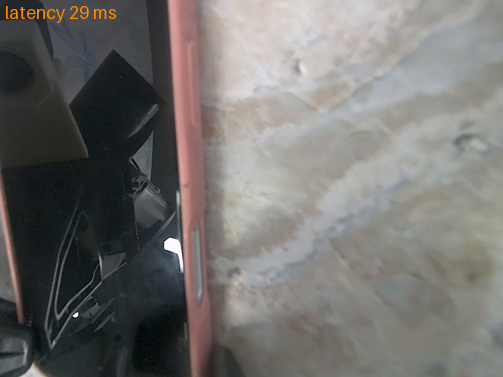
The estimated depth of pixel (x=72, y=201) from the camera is 88 millimeters.
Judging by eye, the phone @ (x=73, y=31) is 76 millimeters from the camera.
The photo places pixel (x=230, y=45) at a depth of 78 millimeters.
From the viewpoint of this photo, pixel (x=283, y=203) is 84 millimeters away.
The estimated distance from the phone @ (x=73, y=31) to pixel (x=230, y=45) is 40 millimeters.
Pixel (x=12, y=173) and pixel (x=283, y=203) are 81 millimeters apart.
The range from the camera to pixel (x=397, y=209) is 78 millimeters.
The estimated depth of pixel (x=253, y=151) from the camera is 83 millimeters.
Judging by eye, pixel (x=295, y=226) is 84 millimeters from the camera.
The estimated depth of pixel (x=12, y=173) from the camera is 91 millimeters.
